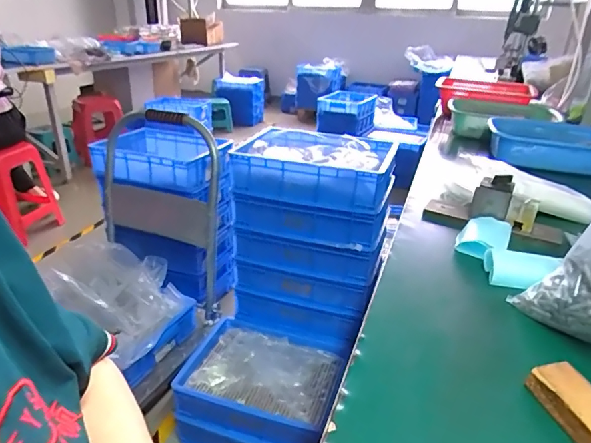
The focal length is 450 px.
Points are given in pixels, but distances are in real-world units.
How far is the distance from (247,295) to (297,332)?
182mm

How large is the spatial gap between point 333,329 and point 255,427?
0.326m

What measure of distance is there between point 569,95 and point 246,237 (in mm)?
1063

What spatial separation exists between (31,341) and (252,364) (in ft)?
3.283

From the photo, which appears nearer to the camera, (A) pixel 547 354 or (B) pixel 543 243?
(A) pixel 547 354

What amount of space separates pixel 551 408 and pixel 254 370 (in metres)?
0.865

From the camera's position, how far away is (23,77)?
87.55 inches

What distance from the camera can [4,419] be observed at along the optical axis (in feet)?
0.609

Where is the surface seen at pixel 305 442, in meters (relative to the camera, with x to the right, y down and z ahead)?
(0.023, 0.522, 1.053)

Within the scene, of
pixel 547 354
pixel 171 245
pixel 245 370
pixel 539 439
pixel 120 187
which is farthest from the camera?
pixel 171 245

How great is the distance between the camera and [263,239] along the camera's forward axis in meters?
1.216

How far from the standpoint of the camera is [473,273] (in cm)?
61.8

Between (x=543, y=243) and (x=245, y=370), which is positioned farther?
(x=245, y=370)

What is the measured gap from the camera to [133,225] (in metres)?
1.439

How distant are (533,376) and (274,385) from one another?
807 mm

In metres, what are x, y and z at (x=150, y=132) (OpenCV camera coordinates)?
(-0.556, -0.341, 1.708)

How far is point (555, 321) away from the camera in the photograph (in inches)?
19.47

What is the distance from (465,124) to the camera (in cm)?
124.4

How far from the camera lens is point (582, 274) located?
1.564ft

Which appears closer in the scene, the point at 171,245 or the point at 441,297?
the point at 441,297

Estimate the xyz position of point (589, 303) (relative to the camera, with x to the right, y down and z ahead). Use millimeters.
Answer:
(300, 83, 455)

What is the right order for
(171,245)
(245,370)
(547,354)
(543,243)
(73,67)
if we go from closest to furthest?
(547,354)
(543,243)
(245,370)
(171,245)
(73,67)

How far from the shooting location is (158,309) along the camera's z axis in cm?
123.1
